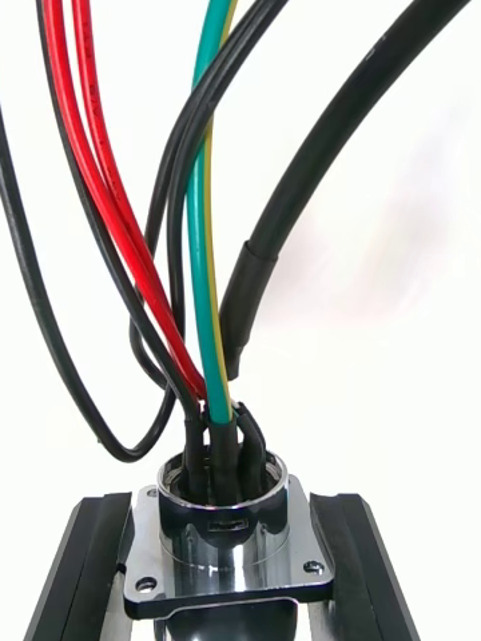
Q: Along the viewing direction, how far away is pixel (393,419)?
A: It's about 18.4 cm away.
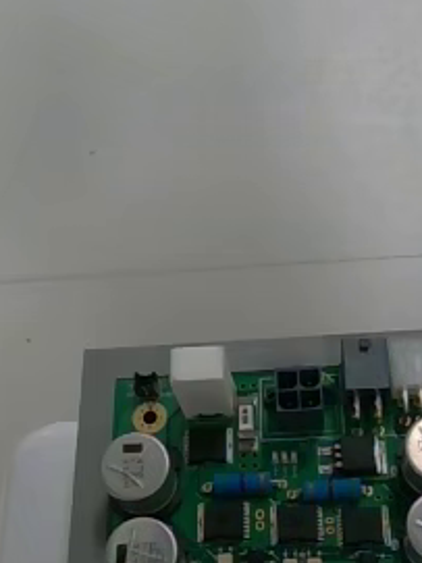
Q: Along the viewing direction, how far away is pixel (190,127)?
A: It's about 48.9 cm away.
